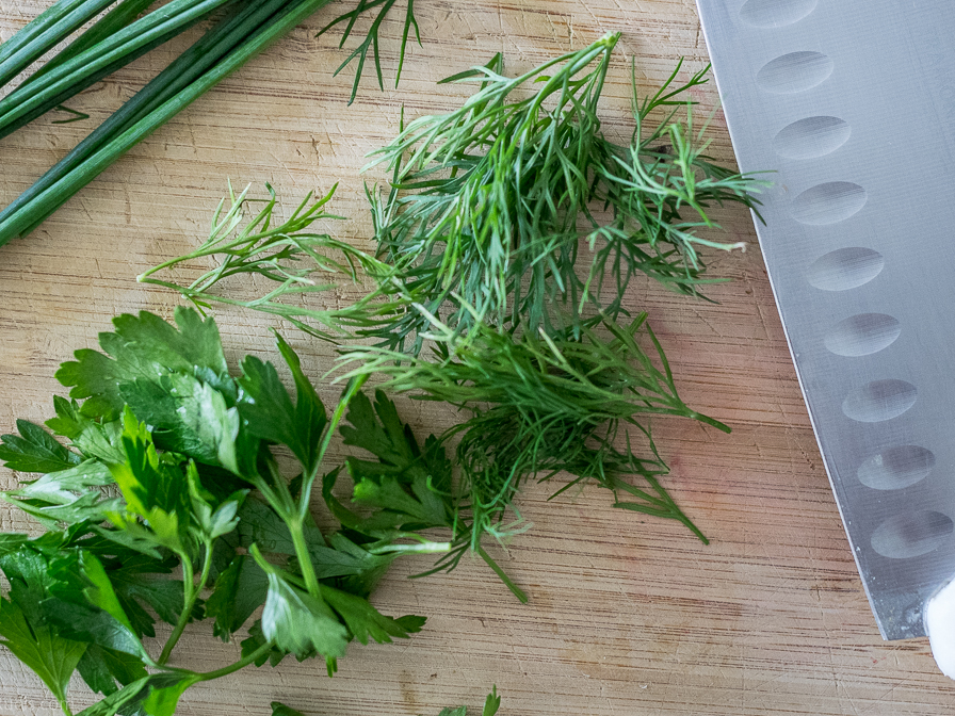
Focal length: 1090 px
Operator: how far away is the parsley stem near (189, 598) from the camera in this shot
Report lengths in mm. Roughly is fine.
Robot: About 188 mm.
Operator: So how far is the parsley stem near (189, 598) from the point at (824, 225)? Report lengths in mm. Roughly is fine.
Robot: About 130 mm.
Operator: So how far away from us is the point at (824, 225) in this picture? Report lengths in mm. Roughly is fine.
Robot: About 195 mm.
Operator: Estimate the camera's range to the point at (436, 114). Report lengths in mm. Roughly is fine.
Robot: About 209 mm.
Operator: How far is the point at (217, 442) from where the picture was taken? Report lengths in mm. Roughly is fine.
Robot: About 194 mm.
